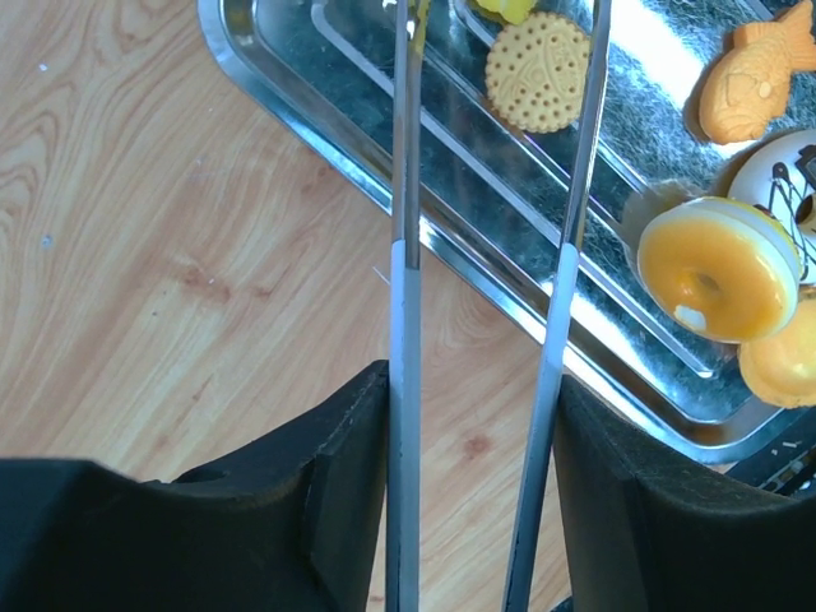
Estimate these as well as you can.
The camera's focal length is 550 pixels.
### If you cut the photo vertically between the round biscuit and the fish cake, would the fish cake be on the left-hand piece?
no

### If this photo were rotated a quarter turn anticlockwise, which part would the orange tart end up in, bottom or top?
top

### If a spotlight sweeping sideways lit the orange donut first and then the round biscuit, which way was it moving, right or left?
left

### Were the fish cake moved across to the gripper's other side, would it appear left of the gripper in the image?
yes

